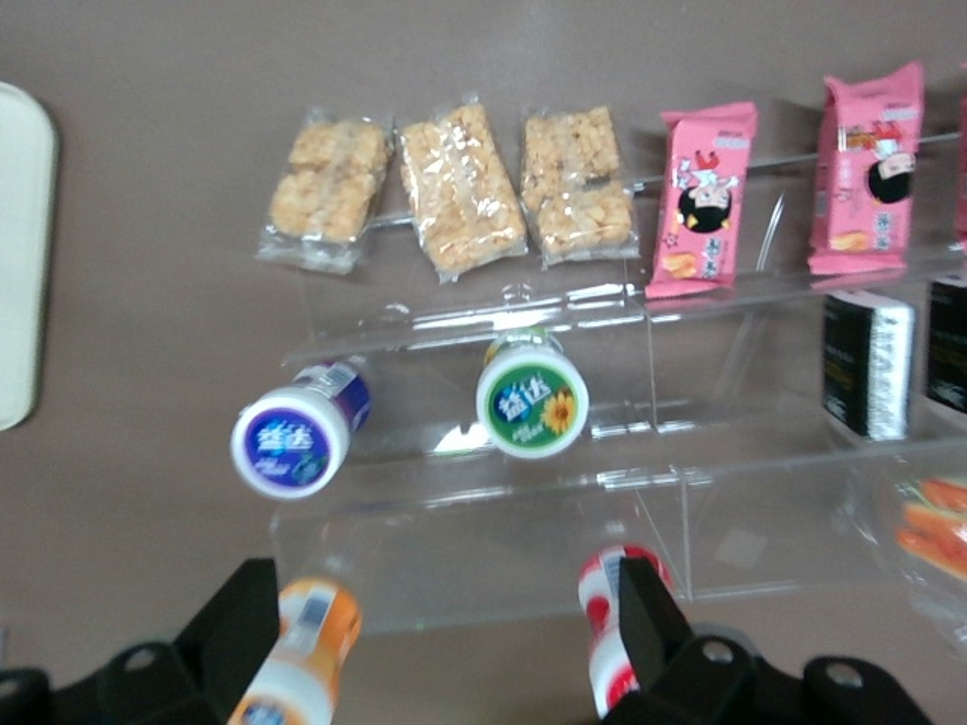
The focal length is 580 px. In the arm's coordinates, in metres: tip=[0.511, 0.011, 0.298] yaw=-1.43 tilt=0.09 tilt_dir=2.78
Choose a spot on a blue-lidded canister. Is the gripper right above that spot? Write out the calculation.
Blue-lidded canister: at (295, 438)
Going straight down, the gripper lands at: (482, 415)
Gap right in the picture ≈ -0.094 m
Gap up in the picture ≈ -0.010 m
Picture right, in the arm's axes = (cos(yaw), sin(yaw)) = (cos(-1.43), sin(-1.43)) = (0.140, -0.990)
Picture up, in the arm's axes = (-sin(yaw), cos(yaw)) = (0.990, 0.140)
Move = gap right × picture right + gap up × picture up = -0.094 × (0.140, -0.990) + (-0.010) × (0.990, 0.140) = (-0.023, 0.092) m
Goal = tip + move = (0.511, 0.011) + (-0.023, 0.092) = (0.488, 0.103) m
Length of the move = √((-0.023)² + 0.092²) = 0.095 m
Lined up (within 0.02 m)? 0.095 ≥ 0.02, so no
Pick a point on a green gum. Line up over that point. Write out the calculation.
Green gum: at (532, 399)
Going straight down, the gripper lands at: (482, 415)
Gap right in the picture ≈ 0.024 m
Gap up in the picture ≈ 0.009 m
Picture right, in the arm's axes = (cos(yaw), sin(yaw)) = (cos(-1.43), sin(-1.43)) = (0.140, -0.990)
Picture up, in the arm's axes = (-sin(yaw), cos(yaw)) = (0.990, 0.140)
Move = gap right × picture right + gap up × picture up = 0.024 × (0.140, -0.990) + 0.009 × (0.990, 0.140) = (0.012, -0.022) m
Goal = tip + move = (0.511, 0.011) + (0.012, -0.022) = (0.523, -0.011) m
Length of the move = √(0.012² + (-0.022)²) = 0.025 m
Lined up already (within 0.02 m)? 0.025 ≥ 0.02, so no
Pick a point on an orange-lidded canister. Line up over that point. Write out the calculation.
Orange-lidded canister: at (304, 657)
Going straight down, the gripper lands at: (482, 415)
Gap right in the picture ≈ -0.085 m
Gap up in the picture ≈ -0.105 m
Picture right, in the arm's axes = (cos(yaw), sin(yaw)) = (cos(-1.43), sin(-1.43)) = (0.140, -0.990)
Picture up, in the arm's axes = (-sin(yaw), cos(yaw)) = (0.990, 0.140)
Move = gap right × picture right + gap up × picture up = -0.085 × (0.140, -0.990) + (-0.105) × (0.990, 0.140) = (-0.116, 0.069) m
Goal = tip + move = (0.511, 0.011) + (-0.116, 0.069) = (0.395, 0.080) m
Length of the move = √((-0.116)² + 0.069²) = 0.135 m
Lined up already (within 0.02 m)? 0.135 ≥ 0.02, so no
